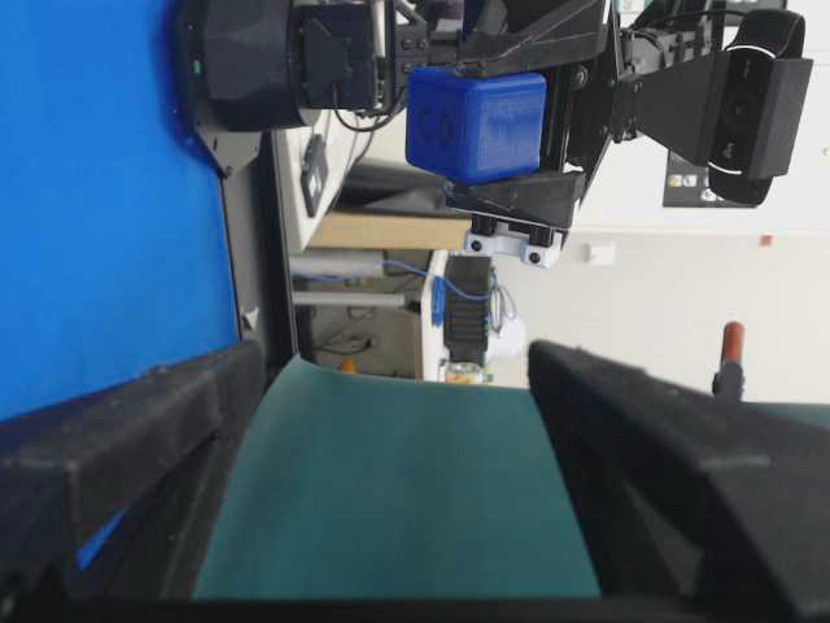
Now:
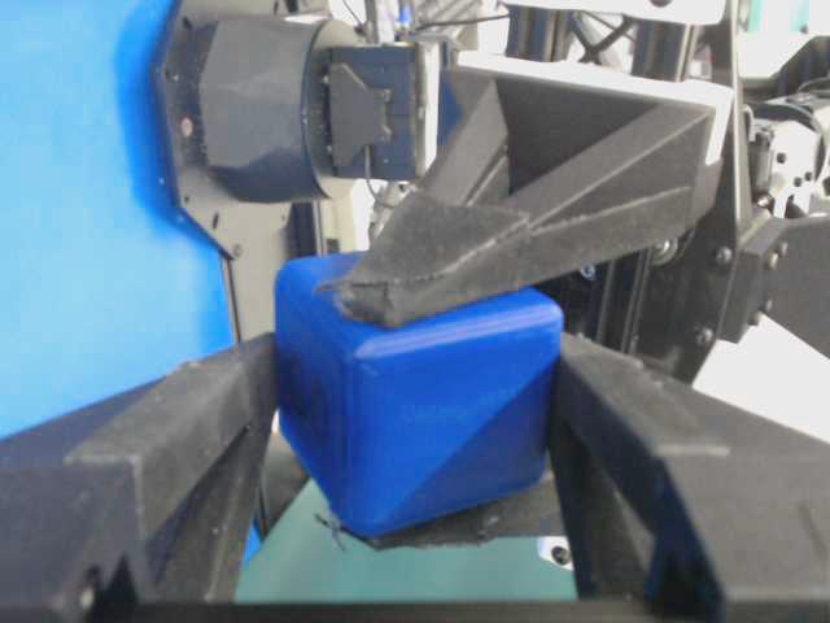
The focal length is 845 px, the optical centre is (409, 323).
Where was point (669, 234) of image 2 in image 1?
[587, 57]
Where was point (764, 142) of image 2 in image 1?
[628, 34]
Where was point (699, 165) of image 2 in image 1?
[599, 22]
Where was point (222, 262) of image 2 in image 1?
[217, 181]
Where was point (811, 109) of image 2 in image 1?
[655, 36]
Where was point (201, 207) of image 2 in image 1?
[206, 132]
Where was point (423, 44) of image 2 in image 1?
[375, 3]
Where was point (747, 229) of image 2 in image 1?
[621, 73]
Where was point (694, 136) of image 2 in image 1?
[597, 7]
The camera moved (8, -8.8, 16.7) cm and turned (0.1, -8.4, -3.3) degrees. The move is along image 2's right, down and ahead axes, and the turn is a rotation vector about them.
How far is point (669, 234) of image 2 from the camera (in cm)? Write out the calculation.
Match in image 1: (587, 57)
Lens distortion: small
Corrected for the turn = (587, 57) rotated by (-0.1, 8.4, 3.3) degrees = (737, 62)
Shift in y = 62 − 234 = -172 px
Pixels from centre = 62 − 323 = -261 px
Depth = (focal length × move down − pixels from centre × move ahead) / shift = (845 × (-8.8) − (-261) × 16.7) / (-172) = (-7436 − (-4358.7)) / (-172) = -3077.3 / (-172) = 17.9 cm
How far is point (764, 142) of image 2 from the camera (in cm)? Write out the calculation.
Match in image 1: (628, 34)
Lens distortion: small
Corrected for the turn = (628, 34) rotated by (-0.1, 8.4, 3.3) degrees = (784, 38)
Shift in y = 38 − 142 = -104 px
Pixels from centre = 38 − 323 = -285 px
Depth = (focal length × move down − pixels from centre × move ahead) / shift = (845 × (-8.8) − (-285) × 16.7) / (-104) = (-7436 − (-4759.5)) / (-104) = -2676.5 / (-104) = 25.7 cm
